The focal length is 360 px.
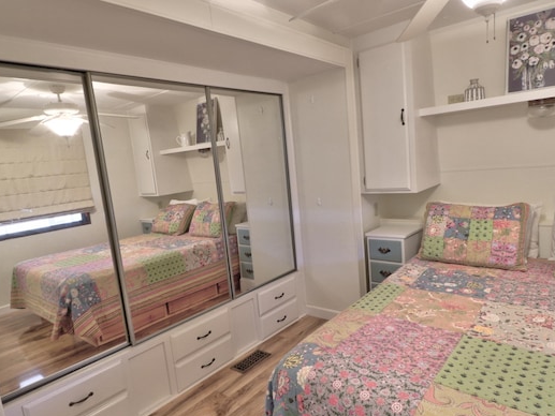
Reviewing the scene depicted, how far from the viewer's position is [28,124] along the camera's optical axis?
1.85 meters

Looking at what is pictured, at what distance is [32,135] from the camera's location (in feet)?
6.14

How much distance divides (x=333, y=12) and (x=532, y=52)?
1376mm

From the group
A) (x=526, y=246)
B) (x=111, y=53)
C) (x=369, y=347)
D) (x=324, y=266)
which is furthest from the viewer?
(x=324, y=266)

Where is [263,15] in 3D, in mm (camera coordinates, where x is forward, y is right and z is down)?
(2218, -80, -1140)

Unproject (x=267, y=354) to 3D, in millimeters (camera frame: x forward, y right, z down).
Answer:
(2780, -73, 1137)

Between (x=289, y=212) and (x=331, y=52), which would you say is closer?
(x=331, y=52)

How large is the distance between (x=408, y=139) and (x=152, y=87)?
5.93 ft

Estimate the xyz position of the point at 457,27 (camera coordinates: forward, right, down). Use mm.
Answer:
(2772, 1365, -1363)

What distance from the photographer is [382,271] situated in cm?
294

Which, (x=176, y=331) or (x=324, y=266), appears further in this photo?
(x=324, y=266)

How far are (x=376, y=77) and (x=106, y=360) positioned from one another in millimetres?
2635

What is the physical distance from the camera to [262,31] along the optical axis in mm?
2102

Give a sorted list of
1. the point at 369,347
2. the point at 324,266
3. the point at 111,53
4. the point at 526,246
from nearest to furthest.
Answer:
the point at 369,347, the point at 111,53, the point at 526,246, the point at 324,266

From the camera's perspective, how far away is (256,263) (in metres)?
2.99

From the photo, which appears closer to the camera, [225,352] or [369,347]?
[369,347]

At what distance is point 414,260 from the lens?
2.64 m

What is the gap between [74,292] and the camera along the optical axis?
80.0 inches

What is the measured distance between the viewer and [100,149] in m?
2.09

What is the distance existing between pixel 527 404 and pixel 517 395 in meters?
0.05

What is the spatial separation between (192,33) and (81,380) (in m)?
1.88

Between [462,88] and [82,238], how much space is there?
2843 mm

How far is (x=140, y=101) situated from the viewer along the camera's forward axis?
2.30 metres
